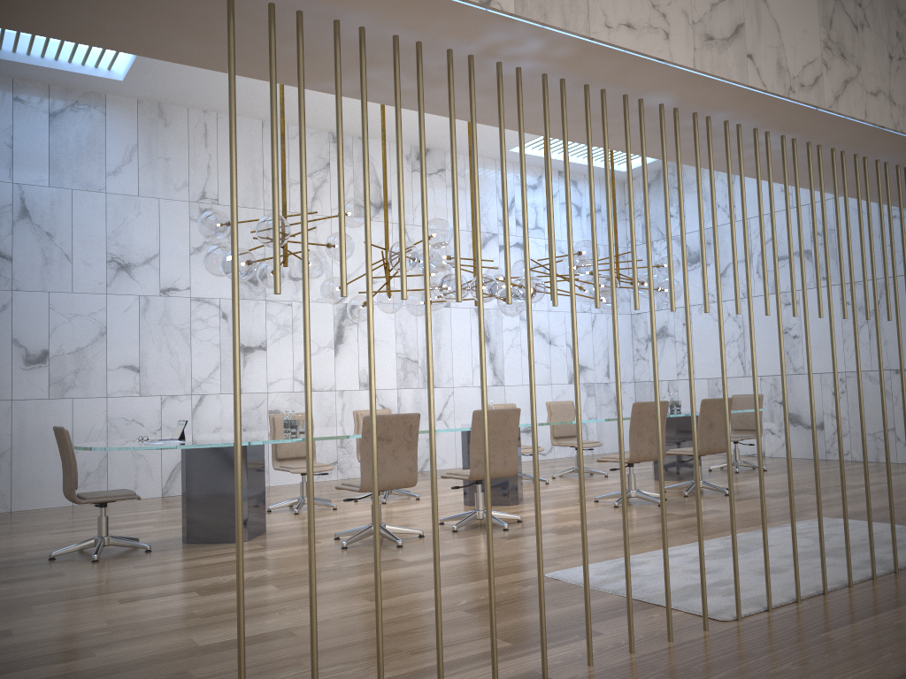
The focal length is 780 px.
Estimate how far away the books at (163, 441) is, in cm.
609.0
